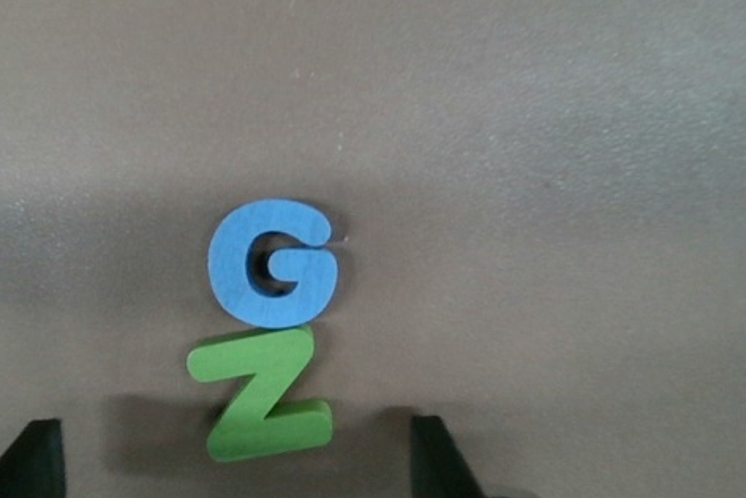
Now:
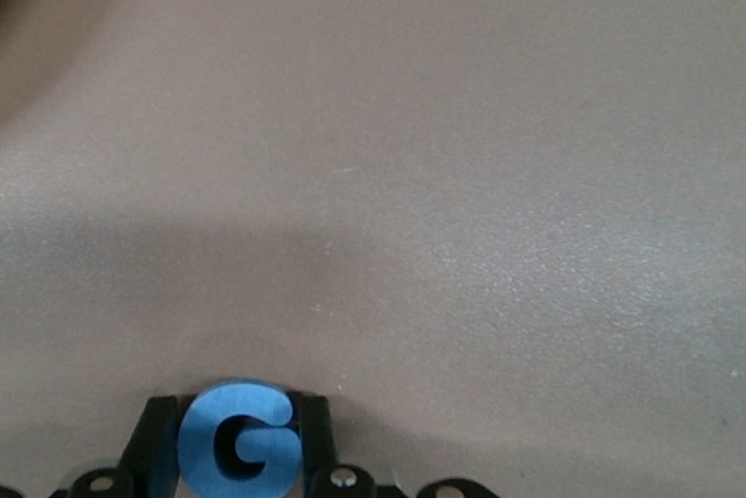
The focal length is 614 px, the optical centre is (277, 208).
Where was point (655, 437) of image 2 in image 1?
[676, 110]
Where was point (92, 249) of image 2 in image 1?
[53, 80]
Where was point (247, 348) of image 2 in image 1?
[233, 134]
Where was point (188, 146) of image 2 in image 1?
out of view
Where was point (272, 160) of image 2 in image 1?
out of view
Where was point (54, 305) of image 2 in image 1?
[32, 147]
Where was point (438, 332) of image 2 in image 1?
[425, 64]
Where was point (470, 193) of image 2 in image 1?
out of view
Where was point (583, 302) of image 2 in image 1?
out of view
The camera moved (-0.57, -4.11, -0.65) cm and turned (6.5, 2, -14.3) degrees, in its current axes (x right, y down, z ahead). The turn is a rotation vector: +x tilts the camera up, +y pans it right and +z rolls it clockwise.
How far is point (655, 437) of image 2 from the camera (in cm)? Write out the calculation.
Same point in image 1: (676, 110)
Lens distortion: small
Without the rotation = (676, 110) rotated by (-6.5, -2, 14.3) degrees = (648, 277)
Disparity in y = 277 - 437 = -160 px
Pixels from centre = 277 - 208 = 69 px
Depth = (focal length * move down - pixels from centre * move ahead) / disparity = (614 * (-4.11) - 69 * (-0.65)) / (-160) = (-2523.54 - (-44.85)) / (-160) = -2478.69 / (-160) = 15.5 cm
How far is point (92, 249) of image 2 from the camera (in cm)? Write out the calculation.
Same point in image 1: (53, 80)
Lens distortion: small
Without the rotation = (53, 80) rotated by (-6.5, -2, 14.3) degrees = (64, 96)
Disparity in y = 96 - 249 = -153 px
Pixels from centre = 96 - 208 = -112 px
Depth = (focal length * move down - pixels from centre * move ahead) / disparity = (614 * (-4.11) - (-112) * (-0.65)) / (-153) = (-2523.54 - 72.8) / (-153) = -2596.34 / (-153) = 17.0 cm
